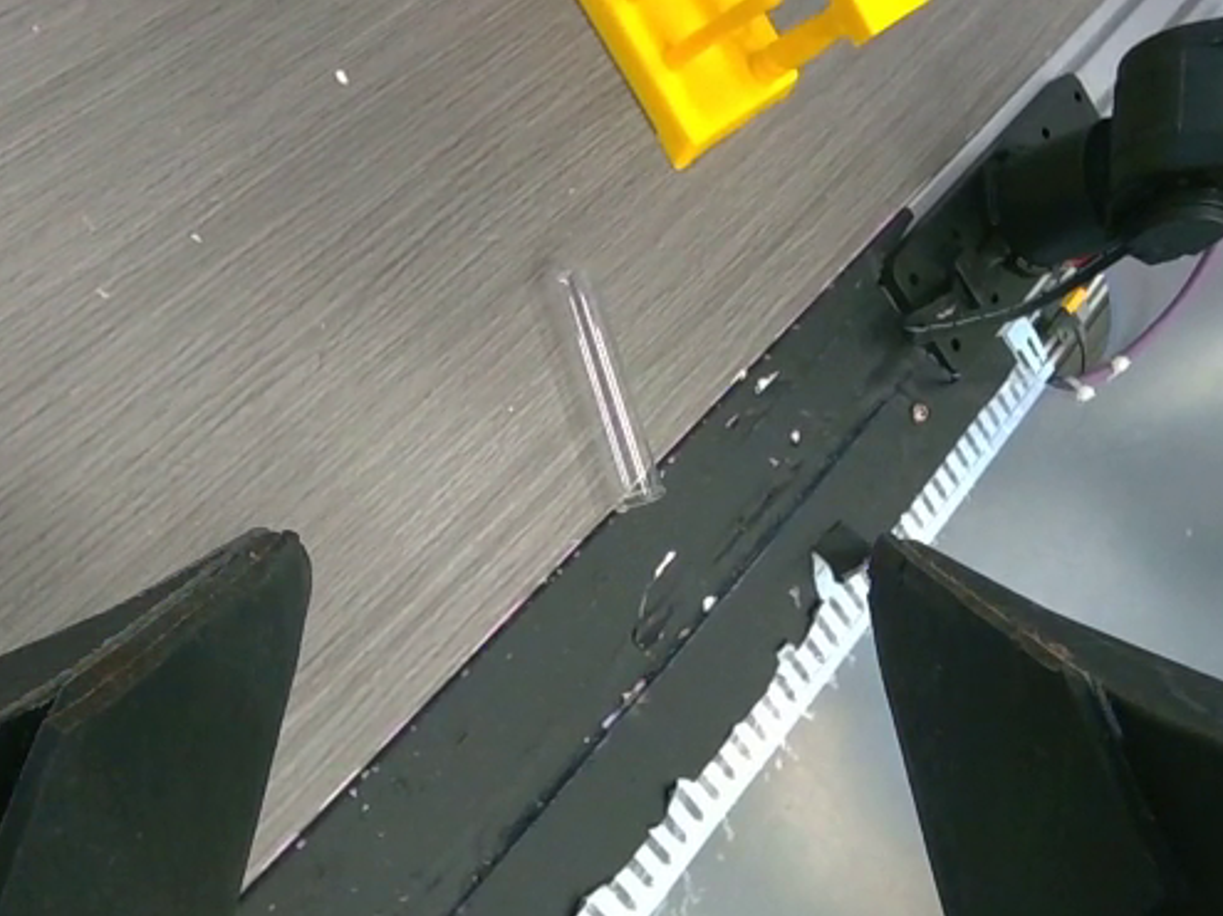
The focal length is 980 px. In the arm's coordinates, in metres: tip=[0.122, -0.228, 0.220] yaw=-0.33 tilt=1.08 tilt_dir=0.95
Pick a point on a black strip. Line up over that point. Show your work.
Black strip: pixel (427, 894)
Spot straight below the gripper: (304, 555)
Offset right in the picture ≈ 0.047 m
Offset up in the picture ≈ -0.119 m
Picture right, in the arm's axes = (cos(yaw), sin(yaw)) = (cos(-0.33), sin(-0.33)) = (0.946, -0.324)
Picture up, in the arm's axes = (-sin(yaw), cos(yaw)) = (0.324, 0.946)
Move = offset right × picture right + offset up × picture up = 0.047 × (0.946, -0.324) + (-0.119) × (0.324, 0.946) = (0.006, -0.128) m
Target = tip + move = (0.122, -0.228) + (0.006, -0.128) = (0.128, -0.356) m
Length of the move = √(0.006² + (-0.128)²) = 0.128 m
Lined up before moving (within 0.02 m)? 0.128 ≥ 0.02, so no
